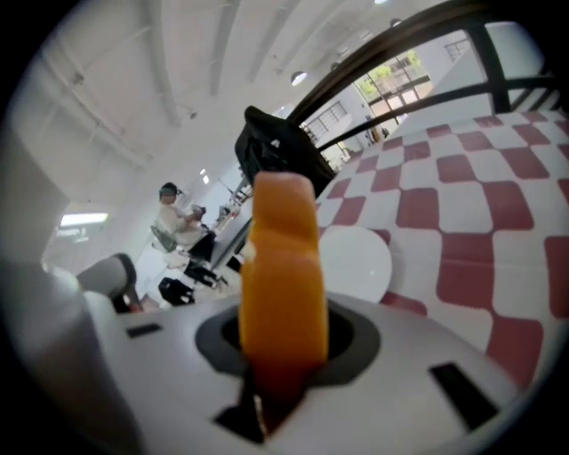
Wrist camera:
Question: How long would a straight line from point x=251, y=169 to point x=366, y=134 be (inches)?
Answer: about 275 inches

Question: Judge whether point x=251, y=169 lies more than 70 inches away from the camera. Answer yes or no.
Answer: no

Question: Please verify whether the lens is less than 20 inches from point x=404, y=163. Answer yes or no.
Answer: yes

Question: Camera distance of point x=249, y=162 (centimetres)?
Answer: about 64 centimetres

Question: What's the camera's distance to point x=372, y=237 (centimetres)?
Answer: about 17 centimetres

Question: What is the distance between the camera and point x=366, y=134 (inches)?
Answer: about 197 inches

